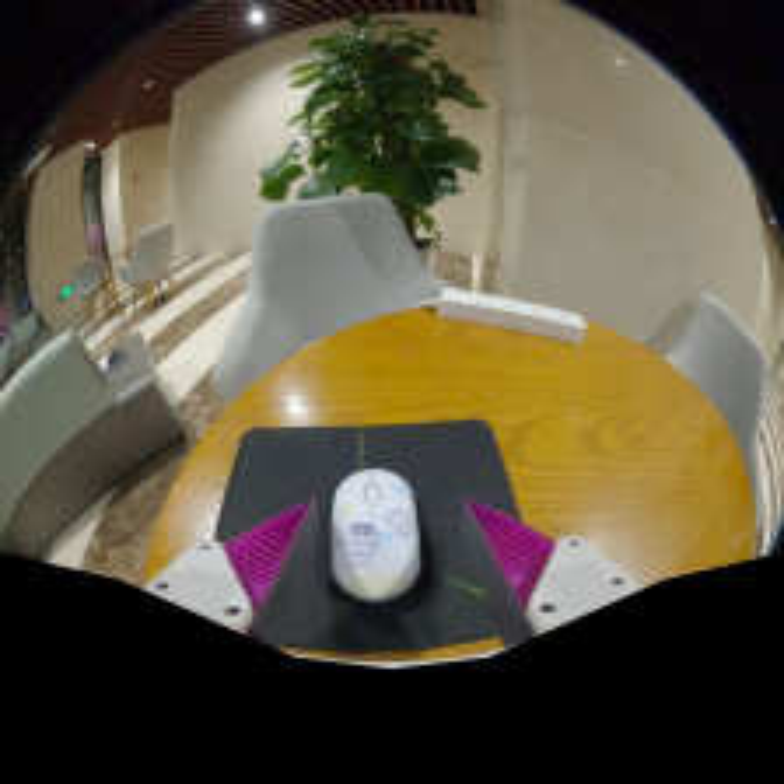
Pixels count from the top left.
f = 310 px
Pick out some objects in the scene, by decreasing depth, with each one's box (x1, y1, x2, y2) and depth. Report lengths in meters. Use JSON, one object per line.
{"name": "gray chair", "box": [214, 192, 452, 402], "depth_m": 0.905}
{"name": "white power strip", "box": [438, 290, 588, 343], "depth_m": 0.418}
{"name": "white computer mouse", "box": [332, 469, 420, 602], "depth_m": 0.184}
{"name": "black mouse pad", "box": [217, 420, 532, 651], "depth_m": 0.168}

